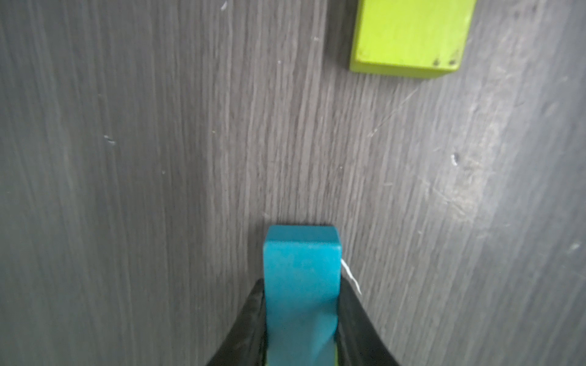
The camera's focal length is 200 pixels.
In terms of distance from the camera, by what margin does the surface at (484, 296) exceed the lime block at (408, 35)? 29 mm
